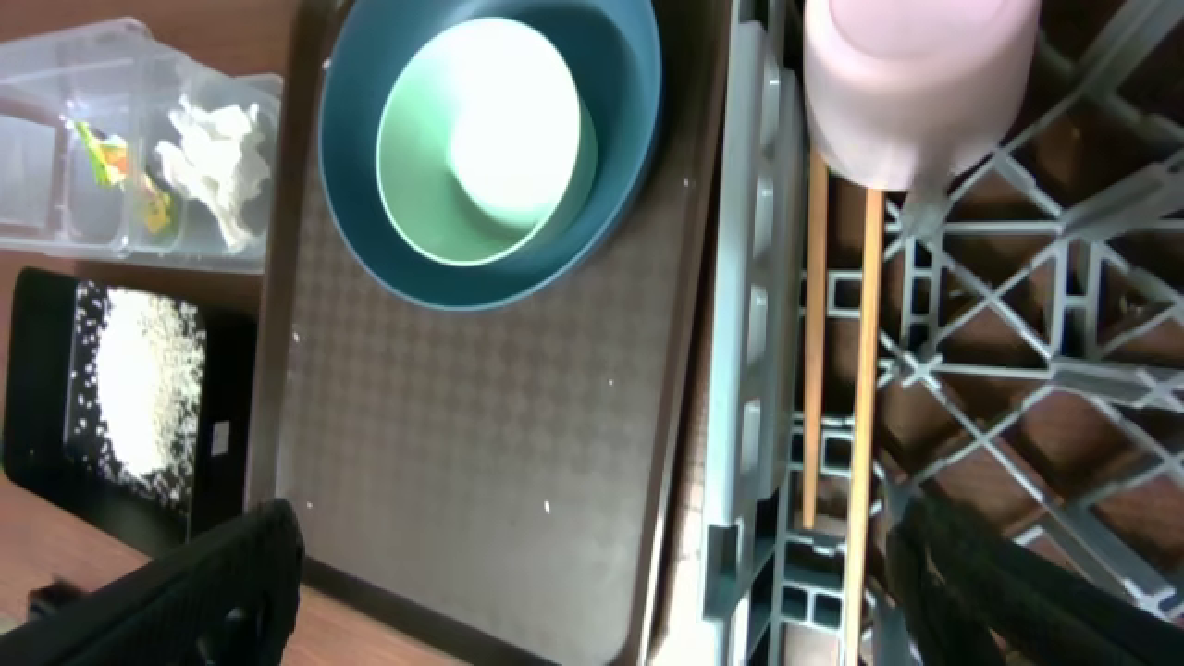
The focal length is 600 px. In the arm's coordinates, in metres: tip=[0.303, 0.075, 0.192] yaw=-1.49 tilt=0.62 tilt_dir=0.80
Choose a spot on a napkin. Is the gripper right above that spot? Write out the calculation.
Napkin: at (211, 158)
Spot straight below the gripper: (729, 450)
Gap right in the image ≈ -0.364 m
Gap up in the image ≈ 0.160 m
Image right, in the arm's axes = (cos(yaw), sin(yaw)) = (cos(-1.49), sin(-1.49)) = (0.081, -0.997)
Image up, in the arm's axes = (-sin(yaw), cos(yaw)) = (0.997, 0.081)
Move = gap right × image right + gap up × image up = -0.364 × (0.081, -0.997) + 0.160 × (0.997, 0.081) = (0.130, 0.376) m
Goal = tip + move = (0.303, 0.075) + (0.130, 0.376) = (0.433, 0.451) m
Length of the move = √(0.130² + 0.376²) = 0.398 m
Lined up (within 0.02 m)? 0.398 ≥ 0.02, so no
